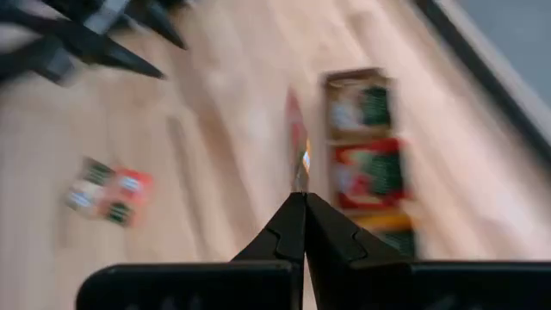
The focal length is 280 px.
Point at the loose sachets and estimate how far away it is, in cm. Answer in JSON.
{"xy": [108, 191], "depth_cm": 41.6}
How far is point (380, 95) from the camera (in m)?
0.303
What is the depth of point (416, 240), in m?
0.257
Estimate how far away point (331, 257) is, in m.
0.067
